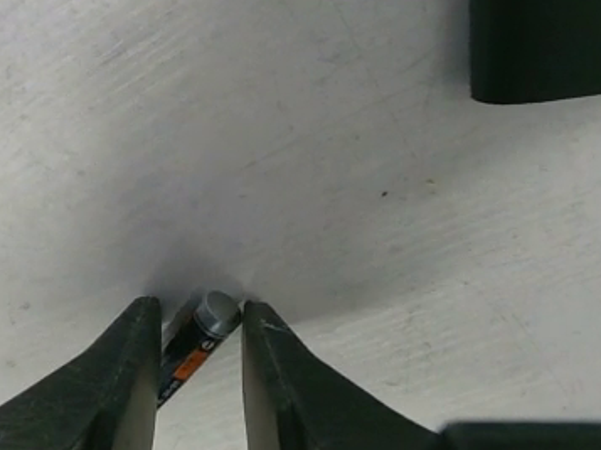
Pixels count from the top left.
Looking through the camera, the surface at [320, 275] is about 5.7 inches away.
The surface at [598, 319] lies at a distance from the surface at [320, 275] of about 2.5 inches.
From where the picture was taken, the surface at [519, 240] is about 5.6 inches away.
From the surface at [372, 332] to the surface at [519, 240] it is 1.5 inches.
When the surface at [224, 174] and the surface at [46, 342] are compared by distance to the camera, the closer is the surface at [224, 174].
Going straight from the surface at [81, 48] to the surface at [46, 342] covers 2.9 inches.
